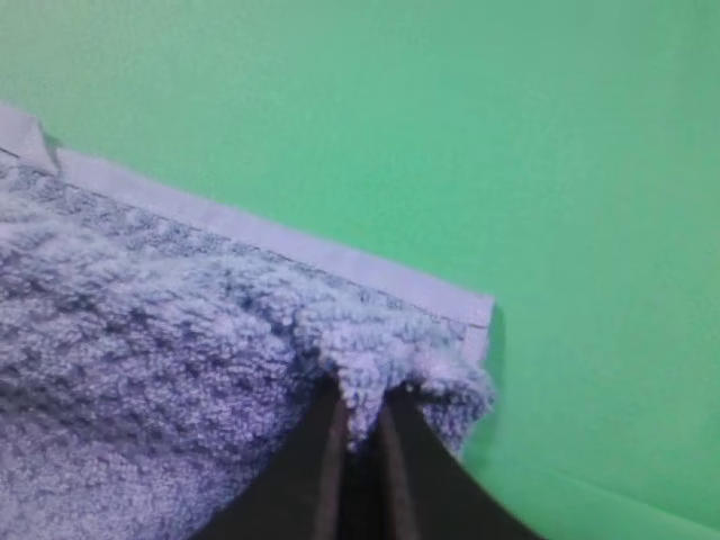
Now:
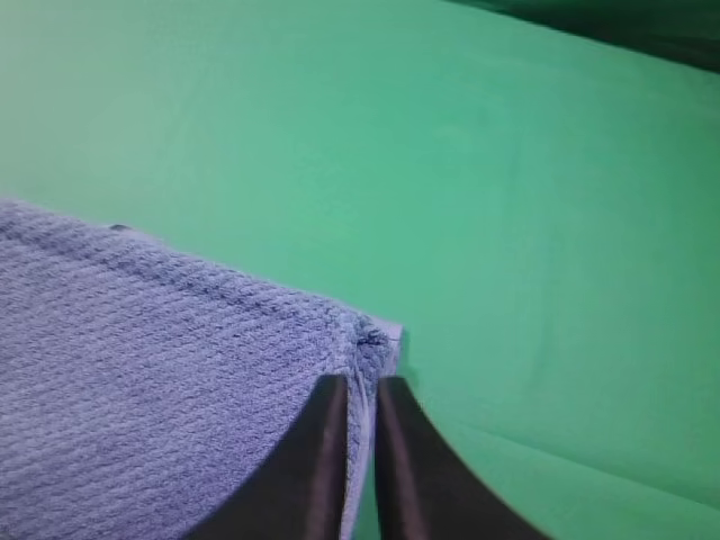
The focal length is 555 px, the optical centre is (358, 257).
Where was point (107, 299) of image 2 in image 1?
out of view
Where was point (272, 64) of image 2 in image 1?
out of view
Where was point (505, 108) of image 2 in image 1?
out of view
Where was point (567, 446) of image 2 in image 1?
out of view
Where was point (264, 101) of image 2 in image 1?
out of view
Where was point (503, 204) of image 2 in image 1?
[676, 66]
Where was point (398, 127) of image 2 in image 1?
out of view
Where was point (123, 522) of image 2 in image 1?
out of view
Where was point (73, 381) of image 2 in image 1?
out of view
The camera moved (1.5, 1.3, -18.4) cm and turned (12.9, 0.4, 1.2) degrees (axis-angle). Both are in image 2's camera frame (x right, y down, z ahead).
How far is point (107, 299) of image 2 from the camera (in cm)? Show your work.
Match in image 1: out of view, so can't triangulate
Depth ~ 35.9 cm
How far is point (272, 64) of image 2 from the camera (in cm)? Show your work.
Match in image 1: out of view, so can't triangulate
Depth ~ 46.8 cm
